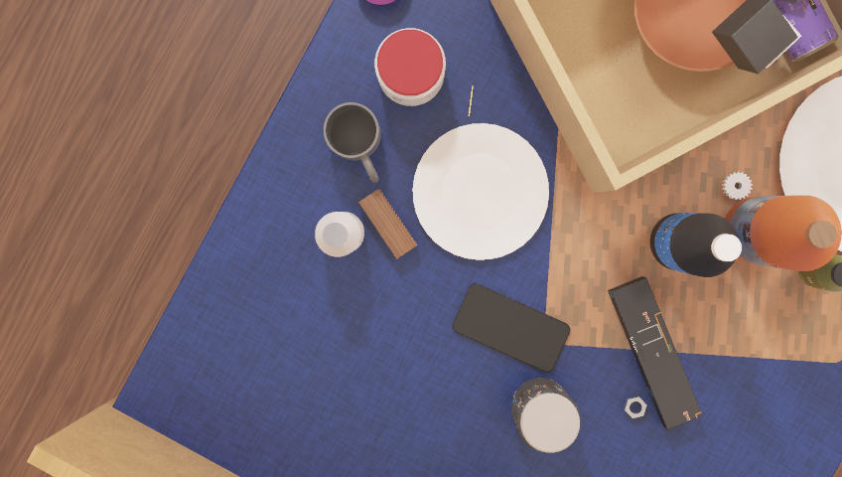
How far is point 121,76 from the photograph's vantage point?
2.659m

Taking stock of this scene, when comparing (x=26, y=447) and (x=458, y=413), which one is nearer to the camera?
(x=458, y=413)

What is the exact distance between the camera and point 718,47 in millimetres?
1806

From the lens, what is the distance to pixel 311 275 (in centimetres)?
185.4

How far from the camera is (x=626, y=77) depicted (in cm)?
184.4

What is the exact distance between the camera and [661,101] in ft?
6.052

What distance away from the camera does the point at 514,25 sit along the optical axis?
68.33 inches

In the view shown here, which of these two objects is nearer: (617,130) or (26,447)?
(617,130)

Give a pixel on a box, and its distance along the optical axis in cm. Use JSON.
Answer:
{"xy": [755, 35], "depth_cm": 165.8}

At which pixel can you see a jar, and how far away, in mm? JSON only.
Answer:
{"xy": [410, 67], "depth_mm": 1711}

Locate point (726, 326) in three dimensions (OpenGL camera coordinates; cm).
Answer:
(40.2, -11.6, -185.3)

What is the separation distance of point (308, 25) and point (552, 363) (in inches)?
41.73

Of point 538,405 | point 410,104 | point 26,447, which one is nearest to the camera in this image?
point 538,405

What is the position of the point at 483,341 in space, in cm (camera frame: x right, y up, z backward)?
(8.1, -13.5, -184.6)

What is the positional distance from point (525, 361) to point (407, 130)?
340 mm

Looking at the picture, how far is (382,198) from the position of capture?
1.816 meters

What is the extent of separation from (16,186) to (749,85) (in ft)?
4.768

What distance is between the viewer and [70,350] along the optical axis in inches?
105.09

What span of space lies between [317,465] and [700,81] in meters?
0.713
